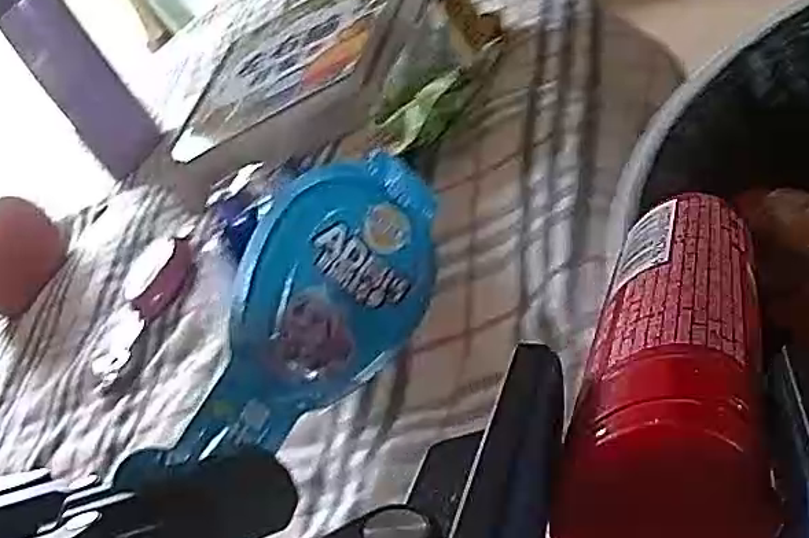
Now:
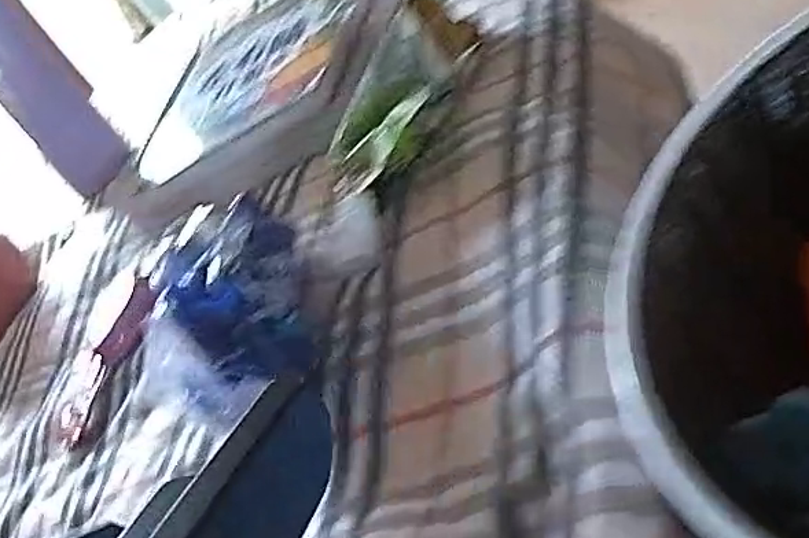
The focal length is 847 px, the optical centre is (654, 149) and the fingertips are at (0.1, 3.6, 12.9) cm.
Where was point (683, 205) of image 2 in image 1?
[677, 157]
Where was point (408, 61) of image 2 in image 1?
[437, 49]
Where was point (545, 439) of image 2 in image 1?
[554, 347]
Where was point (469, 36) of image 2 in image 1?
[492, 29]
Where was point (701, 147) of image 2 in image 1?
[694, 111]
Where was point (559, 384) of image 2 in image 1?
[565, 304]
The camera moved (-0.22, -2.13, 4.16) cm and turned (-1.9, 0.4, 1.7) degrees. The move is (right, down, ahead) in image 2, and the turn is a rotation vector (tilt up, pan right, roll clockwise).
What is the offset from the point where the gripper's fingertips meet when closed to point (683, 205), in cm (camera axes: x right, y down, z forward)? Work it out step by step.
Same point in image 1: (677, 157)
Lens distortion: small
Corrected for the turn = (677, 157) rotated by (1.9, -0.4, -1.7) degrees = (671, 128)
Parallax in y = 128 − 205 = -77 px
Pixels from centre = 128 − 149 = -21 px
Depth = (focal length × move down − pixels from centre × move ahead) / parallax = (847 × (-2.13) − (-21) × 4.16) / (-77) = (-1804.11 − (-87.36)) / (-77) = -1716.75 / (-77) = 22.3 cm
Right of the camera = (x − centre x) × depth / focal length = (683 − 654) × 22.3 / 847 = 0.8 cm
Down from the camera = (y − centre y) × depth / focal length = (205 − 149) × 22.3 / 847 = 1.5 cm
Offset = (right, down, depth) − fingertips = (0.8, 1.5, 22.3) − (0.1, 3.6, 12.9) = (0.7, -2.1, 9.4) cm
Would closing now pinch that exact spot? no
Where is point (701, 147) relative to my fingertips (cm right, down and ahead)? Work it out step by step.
Same point in image 1: (694, 111)
Lens distortion: small
Corrected for the turn = (694, 111) rotated by (1.9, -0.4, -1.7) degrees = (687, 82)
Parallax in y = 82 − 147 = -65 px
Pixels from centre = 82 − 149 = -67 px
Depth = (focal length × move down − pixels from centre × move ahead) / parallax = (847 × (-2.13) − (-67) × 4.16) / (-65) = (-1804.11 − (-278.72)) / (-65) = -1525.39 / (-65) = 23.5 cm
Right of the camera = (x − centre x) × depth / focal length = (701 − 654) × 23.5 / 847 = 1.3 cm
Down from the camera = (y − centre y) × depth / focal length = (147 − 149) × 23.5 / 847 = -0.1 cm
Offset = (right, down, depth) − fingertips = (1.3, -0.1, 23.5) − (0.1, 3.6, 12.9) = (1.2, -3.7, 10.6) cm
Would closing now pinch that exact spot? no
